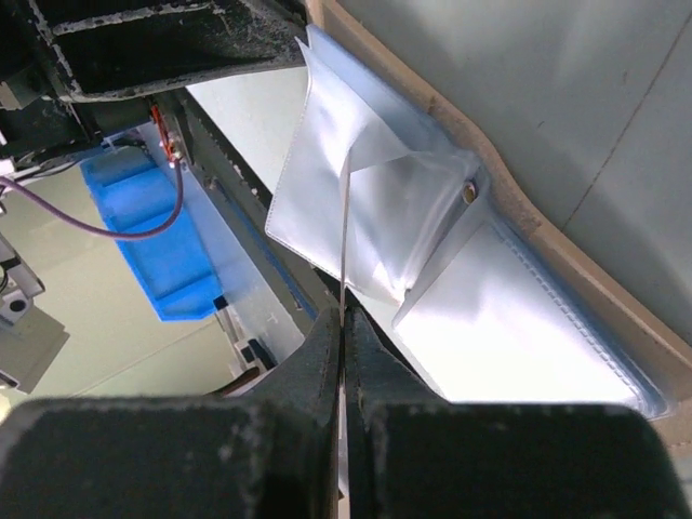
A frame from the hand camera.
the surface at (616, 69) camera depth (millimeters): 82
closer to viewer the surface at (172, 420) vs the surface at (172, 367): surface at (172, 420)
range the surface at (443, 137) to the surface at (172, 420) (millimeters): 105
